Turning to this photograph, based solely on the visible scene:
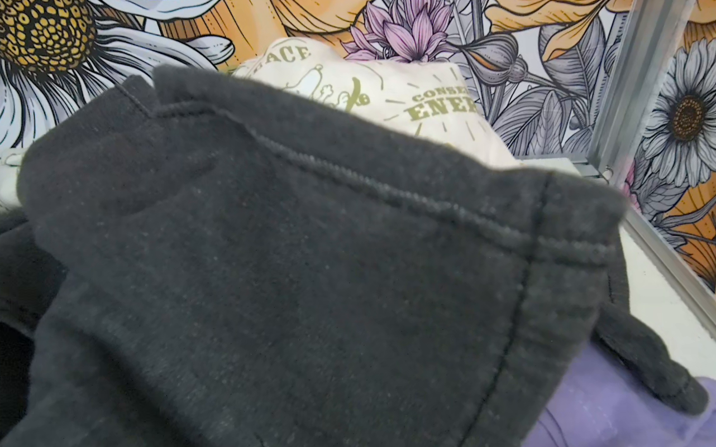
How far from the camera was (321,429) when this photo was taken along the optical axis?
101 millimetres

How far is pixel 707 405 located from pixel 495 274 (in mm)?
155

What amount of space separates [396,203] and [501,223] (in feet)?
0.071

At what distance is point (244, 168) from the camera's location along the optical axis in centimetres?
11.4

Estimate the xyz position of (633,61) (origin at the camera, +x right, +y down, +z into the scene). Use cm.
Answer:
(28.7, -15.8, 37.7)

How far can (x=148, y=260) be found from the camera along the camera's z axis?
0.363 feet

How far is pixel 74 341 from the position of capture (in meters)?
0.115

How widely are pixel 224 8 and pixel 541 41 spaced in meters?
0.305

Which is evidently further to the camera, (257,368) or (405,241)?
(257,368)

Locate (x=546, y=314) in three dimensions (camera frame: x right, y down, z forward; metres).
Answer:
(0.034, 0.015, 0.062)

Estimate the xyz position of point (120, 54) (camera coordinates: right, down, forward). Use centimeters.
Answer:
(-21.4, -14.1, 42.0)

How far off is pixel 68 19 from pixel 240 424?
0.426 meters

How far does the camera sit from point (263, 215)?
110mm

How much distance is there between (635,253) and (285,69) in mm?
285

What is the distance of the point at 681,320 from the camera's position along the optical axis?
0.219 metres

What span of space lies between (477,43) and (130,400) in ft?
1.333

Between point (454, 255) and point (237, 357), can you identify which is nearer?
point (454, 255)

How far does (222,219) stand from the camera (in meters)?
0.111

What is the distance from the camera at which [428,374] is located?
91mm

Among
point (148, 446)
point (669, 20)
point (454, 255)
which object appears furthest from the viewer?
point (669, 20)

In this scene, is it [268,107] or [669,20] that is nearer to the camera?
[268,107]

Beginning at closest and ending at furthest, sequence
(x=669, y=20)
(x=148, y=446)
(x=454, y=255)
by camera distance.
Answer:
(x=454, y=255) → (x=148, y=446) → (x=669, y=20)

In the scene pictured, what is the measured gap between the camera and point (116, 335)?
0.396 ft
